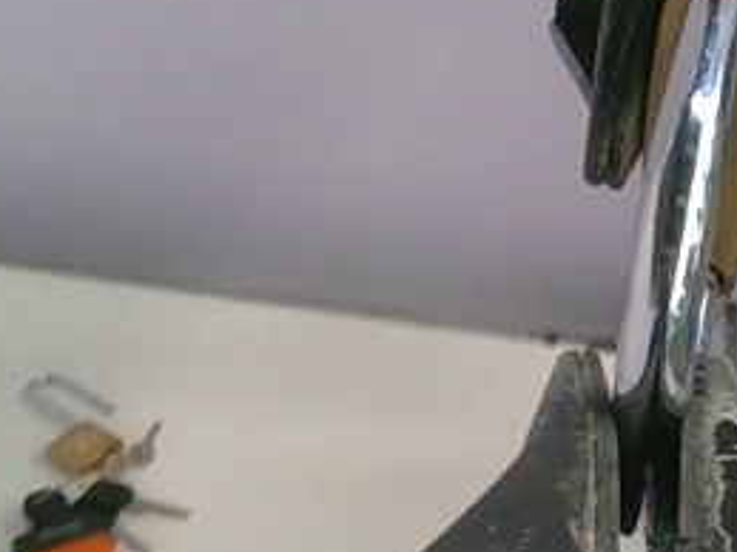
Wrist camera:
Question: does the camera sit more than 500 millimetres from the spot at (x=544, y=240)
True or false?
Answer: True.

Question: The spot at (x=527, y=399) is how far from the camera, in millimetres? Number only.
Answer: 767

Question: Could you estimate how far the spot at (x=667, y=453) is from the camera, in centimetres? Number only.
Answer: 10.9

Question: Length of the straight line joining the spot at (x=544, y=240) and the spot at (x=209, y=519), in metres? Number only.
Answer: 0.285

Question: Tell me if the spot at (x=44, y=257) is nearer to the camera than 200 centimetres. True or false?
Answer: True.

